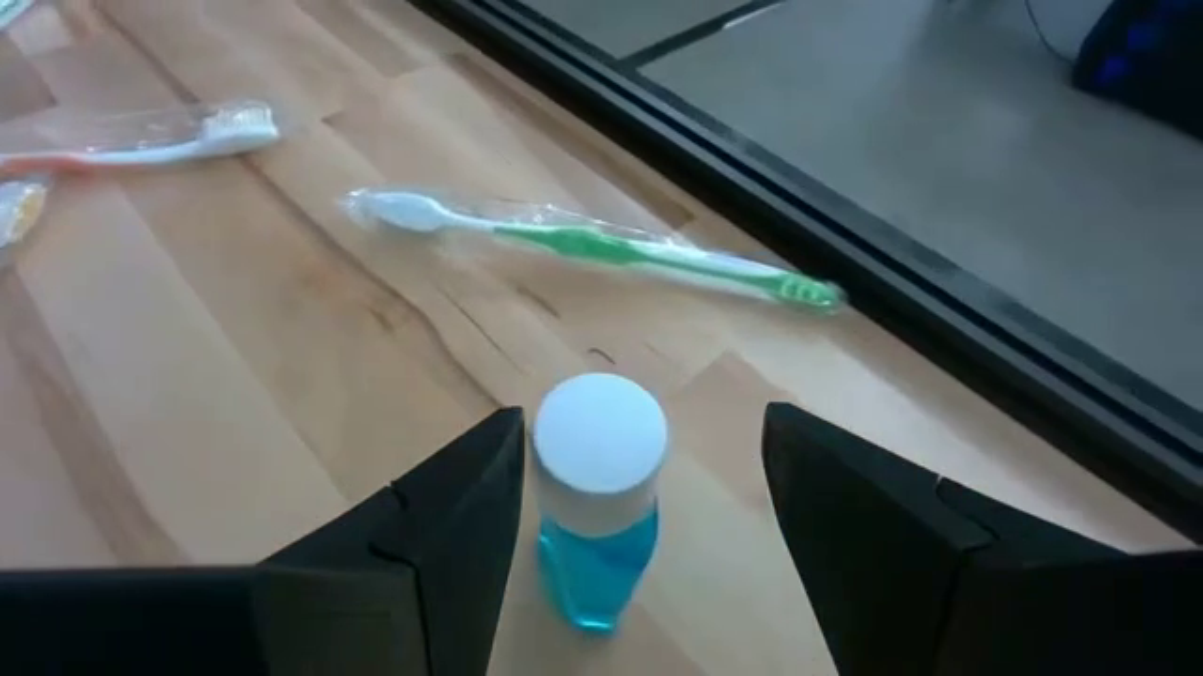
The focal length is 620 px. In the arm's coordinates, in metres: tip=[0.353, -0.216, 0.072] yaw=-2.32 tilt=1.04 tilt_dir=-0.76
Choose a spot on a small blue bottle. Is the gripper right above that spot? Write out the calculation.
Small blue bottle: at (598, 496)
Where the gripper would land: (656, 439)
Gap right in the picture ≈ -0.010 m
Gap up in the picture ≈ -0.014 m
Picture right, in the arm's axes = (cos(yaw), sin(yaw)) = (cos(-2.32), sin(-2.32)) = (-0.681, -0.732)
Picture up, in the arm's axes = (-sin(yaw), cos(yaw)) = (0.732, -0.681)
Move = gap right × picture right + gap up × picture up = -0.010 × (-0.681, -0.732) + (-0.014) × (0.732, -0.681) = (-0.003, 0.017) m
New position = tip + move = (0.353, -0.216) + (-0.003, 0.017) = (0.350, -0.199) m
Distance to move = √((-0.003)² + 0.017²) = 0.017 m
Lined up (within 0.02 m)? 0.017 < 0.02, so yes
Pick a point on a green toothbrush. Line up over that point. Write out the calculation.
Green toothbrush: at (602, 241)
Where the gripper would land: (656, 439)
Gap right in the picture ≈ -0.007 m
Gap up in the picture ≈ 0.122 m
Picture right, in the arm's axes = (cos(yaw), sin(yaw)) = (cos(-2.32), sin(-2.32)) = (-0.681, -0.732)
Picture up, in the arm's axes = (-sin(yaw), cos(yaw)) = (0.732, -0.681)
Move = gap right × picture right + gap up × picture up = -0.007 × (-0.681, -0.732) + 0.122 × (0.732, -0.681) = (0.094, -0.078) m
New position = tip + move = (0.353, -0.216) + (0.094, -0.078) = (0.447, -0.294) m
Distance to move = √(0.094² + (-0.078)²) = 0.122 m
Lined up already (within 0.02 m)? 0.122 ≥ 0.02, so no
